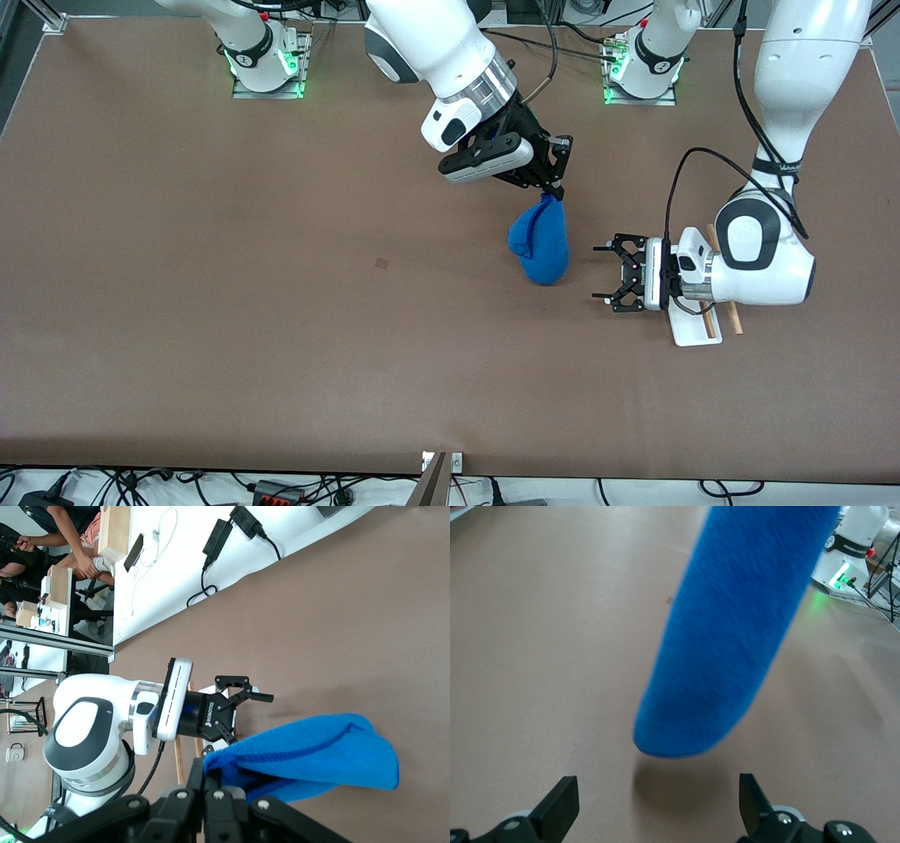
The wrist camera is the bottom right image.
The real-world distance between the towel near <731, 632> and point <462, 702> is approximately 12.3 inches.
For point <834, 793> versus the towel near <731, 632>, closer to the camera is the towel near <731, 632>.
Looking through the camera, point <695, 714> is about 8.9 inches away.
